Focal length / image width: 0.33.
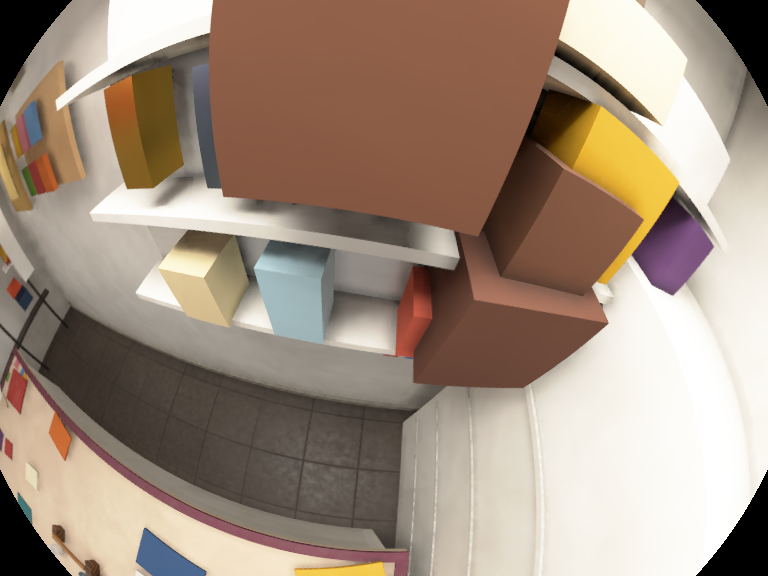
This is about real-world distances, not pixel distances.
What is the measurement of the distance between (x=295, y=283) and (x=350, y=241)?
0.432 feet

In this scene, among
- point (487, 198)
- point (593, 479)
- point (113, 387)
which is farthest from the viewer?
point (113, 387)

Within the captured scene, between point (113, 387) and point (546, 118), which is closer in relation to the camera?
point (546, 118)

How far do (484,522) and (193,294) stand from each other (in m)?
1.110

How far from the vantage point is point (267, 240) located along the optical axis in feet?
1.808

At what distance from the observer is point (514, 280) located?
0.330 meters

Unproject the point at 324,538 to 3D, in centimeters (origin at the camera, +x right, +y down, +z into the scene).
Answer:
(-35.4, 149.1, 97.1)

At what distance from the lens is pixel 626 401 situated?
0.983 ft

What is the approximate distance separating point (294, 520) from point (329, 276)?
6.437 ft

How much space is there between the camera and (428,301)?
47.7cm

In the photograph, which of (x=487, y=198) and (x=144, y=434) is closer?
(x=487, y=198)

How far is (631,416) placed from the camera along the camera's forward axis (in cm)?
27.5

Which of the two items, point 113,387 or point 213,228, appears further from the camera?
point 113,387

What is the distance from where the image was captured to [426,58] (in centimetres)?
12.3

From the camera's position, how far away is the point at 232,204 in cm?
36.3

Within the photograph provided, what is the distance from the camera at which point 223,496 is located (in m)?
1.273

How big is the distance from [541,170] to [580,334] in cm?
28.0

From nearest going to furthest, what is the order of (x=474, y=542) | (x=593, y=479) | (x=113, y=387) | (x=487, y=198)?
(x=487, y=198)
(x=593, y=479)
(x=474, y=542)
(x=113, y=387)

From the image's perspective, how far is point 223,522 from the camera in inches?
26.84

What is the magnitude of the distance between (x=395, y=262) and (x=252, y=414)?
2046 mm

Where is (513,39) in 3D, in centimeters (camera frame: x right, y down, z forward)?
(8.9, -17.1, 10.0)

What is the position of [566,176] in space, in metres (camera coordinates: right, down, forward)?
(0.195, -0.119, 0.207)

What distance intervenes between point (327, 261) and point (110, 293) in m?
2.293
